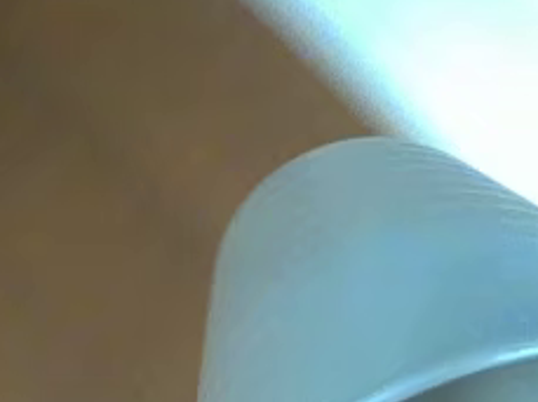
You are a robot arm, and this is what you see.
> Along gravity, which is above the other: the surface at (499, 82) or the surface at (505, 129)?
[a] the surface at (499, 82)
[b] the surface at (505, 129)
a
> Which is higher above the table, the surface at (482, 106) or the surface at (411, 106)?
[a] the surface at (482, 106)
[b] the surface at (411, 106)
a
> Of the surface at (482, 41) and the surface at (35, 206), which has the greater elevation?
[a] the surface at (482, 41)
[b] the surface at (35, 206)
a
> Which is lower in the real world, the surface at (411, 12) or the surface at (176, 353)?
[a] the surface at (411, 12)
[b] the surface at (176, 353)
b
